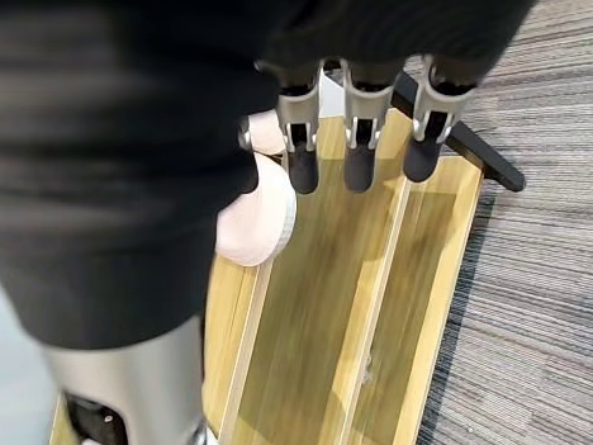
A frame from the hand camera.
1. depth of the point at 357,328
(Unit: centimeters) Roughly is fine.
The depth is 46 cm.
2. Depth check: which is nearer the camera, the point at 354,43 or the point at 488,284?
Pretty sure it's the point at 354,43.
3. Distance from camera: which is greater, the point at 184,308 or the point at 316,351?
The point at 316,351 is the more distant one.
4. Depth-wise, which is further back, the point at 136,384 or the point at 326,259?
Farther: the point at 326,259
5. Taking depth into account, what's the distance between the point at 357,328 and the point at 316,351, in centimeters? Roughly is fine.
Somewhere around 7 cm.
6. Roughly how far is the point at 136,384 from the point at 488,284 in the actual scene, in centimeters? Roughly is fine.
Just about 67 cm.
